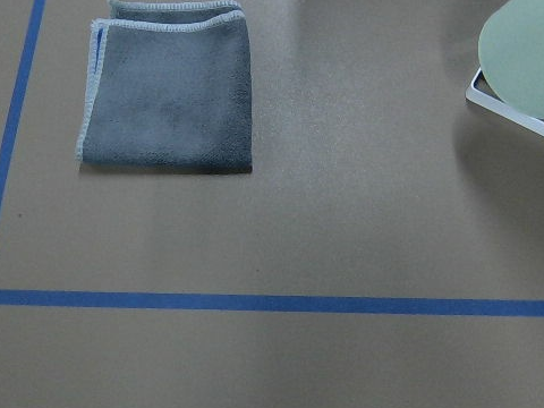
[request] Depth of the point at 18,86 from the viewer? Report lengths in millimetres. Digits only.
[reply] 398
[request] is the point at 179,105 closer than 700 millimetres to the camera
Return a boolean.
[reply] True
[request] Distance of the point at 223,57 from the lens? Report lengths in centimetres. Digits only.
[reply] 38.0
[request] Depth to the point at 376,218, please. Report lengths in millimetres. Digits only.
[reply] 356
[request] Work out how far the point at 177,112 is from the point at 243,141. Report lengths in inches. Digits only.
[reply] 2.1
